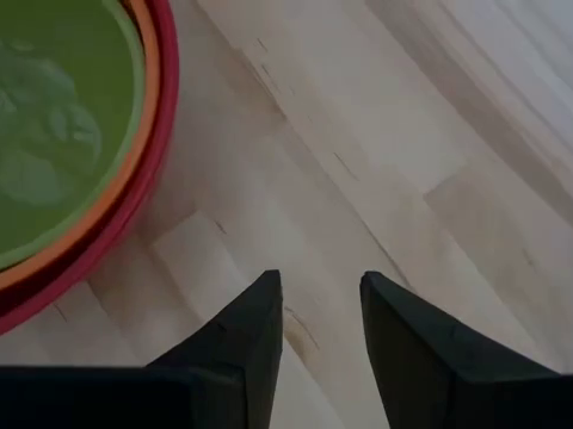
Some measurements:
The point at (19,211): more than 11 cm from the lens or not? yes
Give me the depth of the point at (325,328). 26.4 cm
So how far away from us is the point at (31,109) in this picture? 25.6 cm
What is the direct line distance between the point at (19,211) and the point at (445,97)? 30.8 cm
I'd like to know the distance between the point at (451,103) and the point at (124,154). 24.2 cm
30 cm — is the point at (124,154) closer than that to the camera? yes
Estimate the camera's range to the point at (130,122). 19.9 cm
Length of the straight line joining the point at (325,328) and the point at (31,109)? 24.6 cm
